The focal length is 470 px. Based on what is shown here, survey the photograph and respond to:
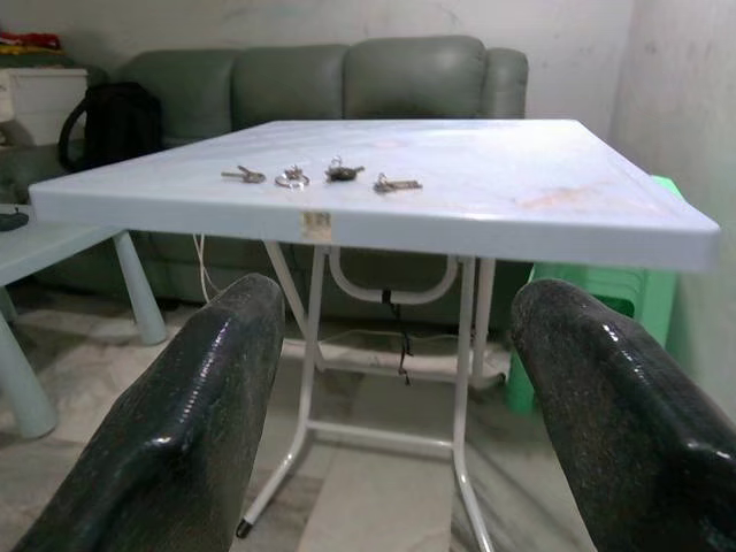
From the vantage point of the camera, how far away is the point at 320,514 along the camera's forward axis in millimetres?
940

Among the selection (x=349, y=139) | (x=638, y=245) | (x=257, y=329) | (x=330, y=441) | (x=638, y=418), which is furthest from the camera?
(x=330, y=441)

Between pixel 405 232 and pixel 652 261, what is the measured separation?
0.729ft

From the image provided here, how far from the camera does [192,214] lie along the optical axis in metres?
0.511

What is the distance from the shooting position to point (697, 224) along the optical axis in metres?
0.404

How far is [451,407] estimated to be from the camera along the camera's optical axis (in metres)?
1.201

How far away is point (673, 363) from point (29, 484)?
4.369 ft

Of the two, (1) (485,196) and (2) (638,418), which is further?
(1) (485,196)

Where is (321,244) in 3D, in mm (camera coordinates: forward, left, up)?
(484, 49, 27)

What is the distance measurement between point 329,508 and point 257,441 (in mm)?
984

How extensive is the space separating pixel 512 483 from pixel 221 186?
2.794 ft

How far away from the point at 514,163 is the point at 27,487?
1.203 meters

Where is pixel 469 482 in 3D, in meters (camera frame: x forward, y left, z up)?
(0.904, -0.196, -0.411)

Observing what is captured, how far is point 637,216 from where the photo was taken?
0.428 m

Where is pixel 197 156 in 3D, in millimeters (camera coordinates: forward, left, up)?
(751, 277, 184)

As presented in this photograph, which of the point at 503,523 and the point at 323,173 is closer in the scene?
the point at 323,173

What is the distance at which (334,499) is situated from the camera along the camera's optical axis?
3.184ft

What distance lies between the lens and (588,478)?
73 millimetres

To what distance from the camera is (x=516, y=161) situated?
65.2 cm

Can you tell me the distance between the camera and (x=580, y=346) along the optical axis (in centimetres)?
7.6

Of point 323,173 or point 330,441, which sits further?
point 330,441

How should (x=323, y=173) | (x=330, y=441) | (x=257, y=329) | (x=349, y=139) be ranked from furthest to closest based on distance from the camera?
(x=330, y=441), (x=349, y=139), (x=323, y=173), (x=257, y=329)

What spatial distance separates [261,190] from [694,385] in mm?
523
